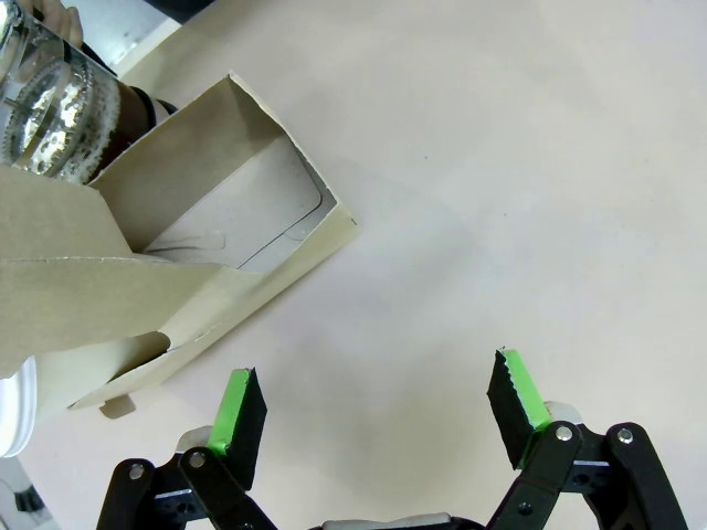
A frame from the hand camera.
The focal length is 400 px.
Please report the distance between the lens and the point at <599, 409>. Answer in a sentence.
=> From where the picture was taken, the point at <599, 409> is about 21.4 cm away.
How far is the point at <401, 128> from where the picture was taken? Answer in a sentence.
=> The z-distance from the camera to the point at <401, 128> is 24.3 cm.
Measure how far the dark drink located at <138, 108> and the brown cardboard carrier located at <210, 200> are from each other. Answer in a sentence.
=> The distance from the dark drink located at <138, 108> to the brown cardboard carrier located at <210, 200> is 8.1 cm.
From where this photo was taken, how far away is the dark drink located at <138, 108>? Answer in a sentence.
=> Seen from the camera, the dark drink located at <138, 108> lies at a depth of 20.5 cm.
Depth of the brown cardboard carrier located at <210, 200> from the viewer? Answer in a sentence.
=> Looking through the camera, the brown cardboard carrier located at <210, 200> is about 25.9 cm away.
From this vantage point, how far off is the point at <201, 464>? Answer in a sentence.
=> In camera coordinates, the point at <201, 464> has a depth of 8.6 cm.
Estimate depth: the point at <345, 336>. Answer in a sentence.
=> The range from the camera to the point at <345, 336> is 24.1 cm.
